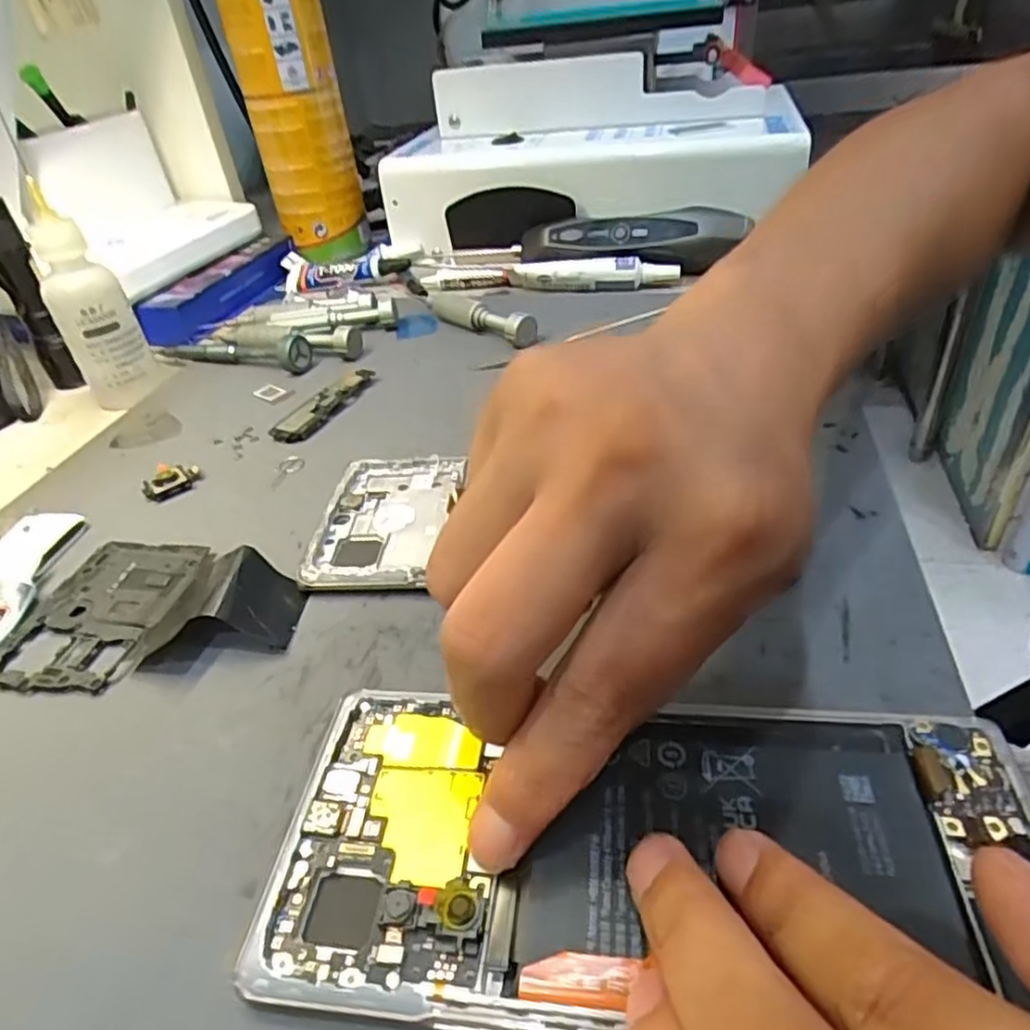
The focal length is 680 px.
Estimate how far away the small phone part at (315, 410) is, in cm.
32.7
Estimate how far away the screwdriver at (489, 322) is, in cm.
38.3
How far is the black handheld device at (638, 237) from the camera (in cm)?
42.8
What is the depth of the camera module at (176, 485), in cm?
28.4
